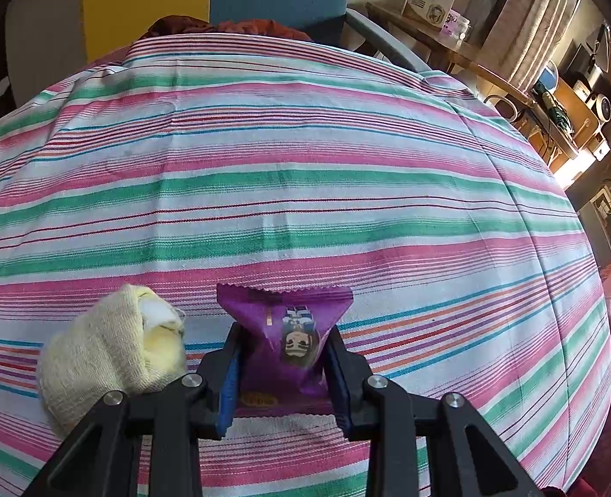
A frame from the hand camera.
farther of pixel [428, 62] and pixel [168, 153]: pixel [428, 62]
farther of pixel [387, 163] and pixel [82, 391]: pixel [387, 163]
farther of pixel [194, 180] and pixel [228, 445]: pixel [194, 180]
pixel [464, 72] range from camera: 60.5 centimetres
